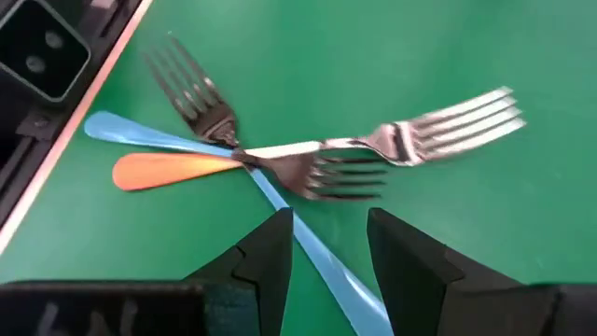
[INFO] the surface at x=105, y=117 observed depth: 7.5 in
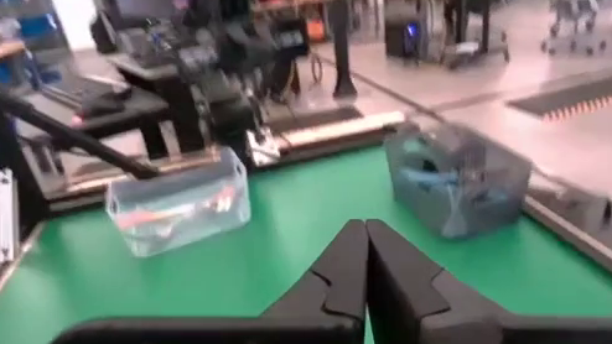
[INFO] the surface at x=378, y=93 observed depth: 157.3 in
